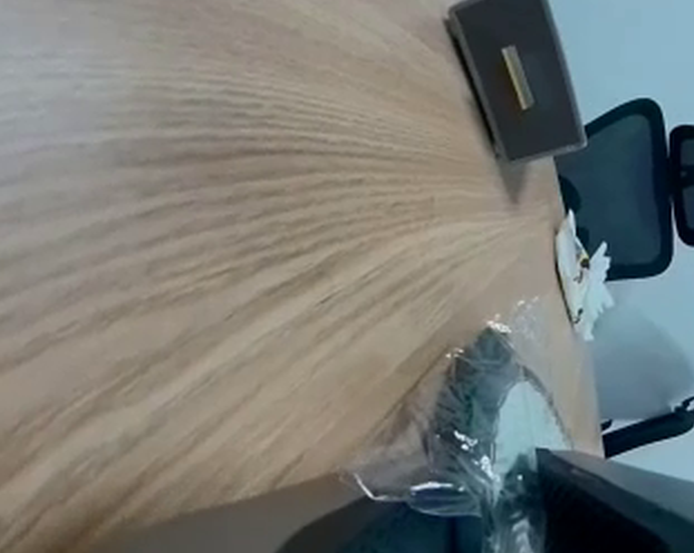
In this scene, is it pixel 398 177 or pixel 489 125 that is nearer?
pixel 398 177

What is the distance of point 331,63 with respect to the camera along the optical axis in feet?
0.349

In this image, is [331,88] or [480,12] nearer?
[331,88]

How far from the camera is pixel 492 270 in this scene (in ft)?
0.606

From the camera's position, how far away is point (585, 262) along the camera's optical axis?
0.371 meters

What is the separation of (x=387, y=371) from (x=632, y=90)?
147.9 cm

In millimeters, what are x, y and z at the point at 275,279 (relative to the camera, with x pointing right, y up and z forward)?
(-16, -1, 82)

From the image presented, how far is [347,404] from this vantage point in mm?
89

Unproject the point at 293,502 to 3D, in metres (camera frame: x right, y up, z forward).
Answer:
(-0.016, -0.053, 0.075)

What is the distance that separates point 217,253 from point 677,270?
1.532 m

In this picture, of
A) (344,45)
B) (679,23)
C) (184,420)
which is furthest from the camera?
(679,23)

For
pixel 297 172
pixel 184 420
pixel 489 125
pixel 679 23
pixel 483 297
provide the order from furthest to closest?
pixel 679 23 → pixel 489 125 → pixel 483 297 → pixel 297 172 → pixel 184 420

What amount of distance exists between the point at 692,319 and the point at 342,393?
1.589 metres

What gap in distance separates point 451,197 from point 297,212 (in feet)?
0.313

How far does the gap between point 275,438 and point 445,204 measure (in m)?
0.121

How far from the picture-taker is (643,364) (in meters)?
1.051

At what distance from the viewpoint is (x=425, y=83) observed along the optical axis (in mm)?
155

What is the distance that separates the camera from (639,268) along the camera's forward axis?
742 mm

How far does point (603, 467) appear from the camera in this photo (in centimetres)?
6.3

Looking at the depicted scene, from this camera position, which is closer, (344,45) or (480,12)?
(344,45)

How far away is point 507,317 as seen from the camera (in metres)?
0.194

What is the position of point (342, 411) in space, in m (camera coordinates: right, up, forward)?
(-0.003, -0.035, 0.087)

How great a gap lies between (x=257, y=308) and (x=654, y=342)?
1.613 m
